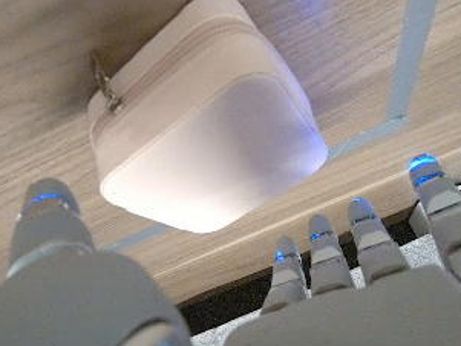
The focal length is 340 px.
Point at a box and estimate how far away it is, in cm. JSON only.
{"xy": [205, 114], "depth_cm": 13.3}
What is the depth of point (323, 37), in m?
0.184
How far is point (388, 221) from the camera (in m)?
0.491
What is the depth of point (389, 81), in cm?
23.1
